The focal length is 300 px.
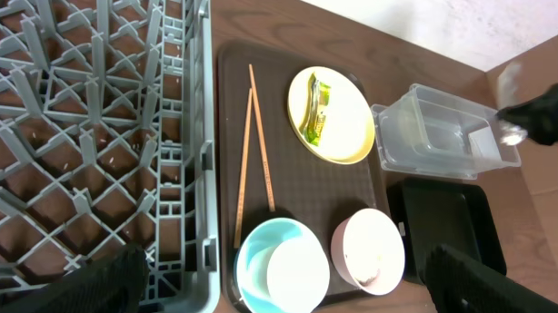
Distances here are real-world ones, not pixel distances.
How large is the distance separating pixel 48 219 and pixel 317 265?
0.28 meters

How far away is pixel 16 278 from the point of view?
10.33 inches

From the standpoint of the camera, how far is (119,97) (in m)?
0.34

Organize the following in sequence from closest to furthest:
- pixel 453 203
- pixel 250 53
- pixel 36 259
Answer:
pixel 36 259, pixel 250 53, pixel 453 203

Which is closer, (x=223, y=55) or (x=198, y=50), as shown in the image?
(x=198, y=50)

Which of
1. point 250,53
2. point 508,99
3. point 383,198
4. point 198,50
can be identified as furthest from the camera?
point 508,99

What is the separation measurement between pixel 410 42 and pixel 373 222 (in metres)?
0.53

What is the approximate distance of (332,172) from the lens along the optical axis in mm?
491

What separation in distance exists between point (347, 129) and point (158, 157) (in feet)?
1.09

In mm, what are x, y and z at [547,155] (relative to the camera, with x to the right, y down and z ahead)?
(749, -2, 804)

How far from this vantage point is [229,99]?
0.44 m

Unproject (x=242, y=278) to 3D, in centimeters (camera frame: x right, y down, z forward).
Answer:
(-4.0, 13.5, 32.4)

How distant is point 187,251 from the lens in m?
0.33

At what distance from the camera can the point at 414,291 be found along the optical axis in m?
0.50

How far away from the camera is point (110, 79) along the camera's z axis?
35.3cm

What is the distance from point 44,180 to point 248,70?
0.30 meters

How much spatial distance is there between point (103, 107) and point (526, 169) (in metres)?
1.06

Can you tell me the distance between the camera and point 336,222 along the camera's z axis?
1.517 ft

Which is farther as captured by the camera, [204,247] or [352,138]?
[352,138]

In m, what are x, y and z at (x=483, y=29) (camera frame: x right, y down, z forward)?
(0.519, -0.324, 0.735)

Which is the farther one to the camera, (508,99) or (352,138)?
(508,99)

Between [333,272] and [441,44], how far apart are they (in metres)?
0.69

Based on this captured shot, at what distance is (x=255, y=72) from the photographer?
47.9 cm
